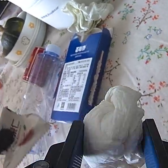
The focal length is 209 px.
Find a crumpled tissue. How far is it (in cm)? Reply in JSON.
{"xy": [116, 121], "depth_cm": 10.3}
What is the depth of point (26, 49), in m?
0.53
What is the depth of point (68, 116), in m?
0.33
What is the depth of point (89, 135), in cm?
10.6
